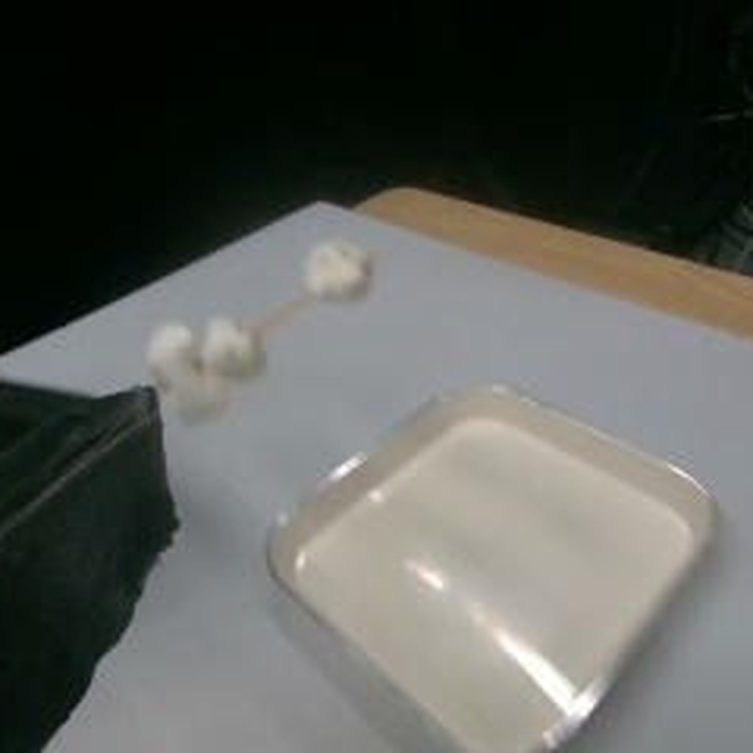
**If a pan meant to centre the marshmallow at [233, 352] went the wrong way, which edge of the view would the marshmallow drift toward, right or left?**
left

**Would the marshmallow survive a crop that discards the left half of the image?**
no

